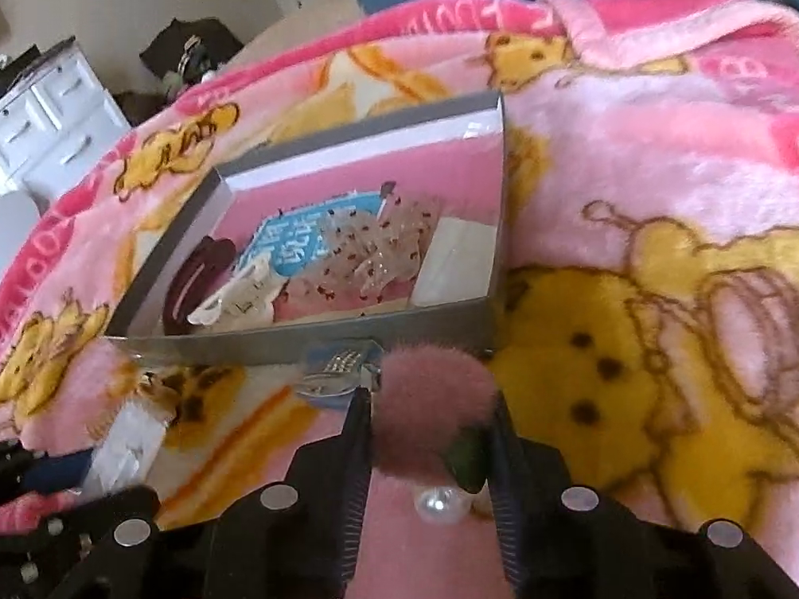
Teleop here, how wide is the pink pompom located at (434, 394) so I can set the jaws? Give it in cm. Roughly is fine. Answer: 3 centimetres
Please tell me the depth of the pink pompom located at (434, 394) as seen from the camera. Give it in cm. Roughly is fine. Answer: 12 centimetres
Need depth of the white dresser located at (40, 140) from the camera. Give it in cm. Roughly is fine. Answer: 114 centimetres
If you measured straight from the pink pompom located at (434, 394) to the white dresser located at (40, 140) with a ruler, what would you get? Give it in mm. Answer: 1672 millimetres
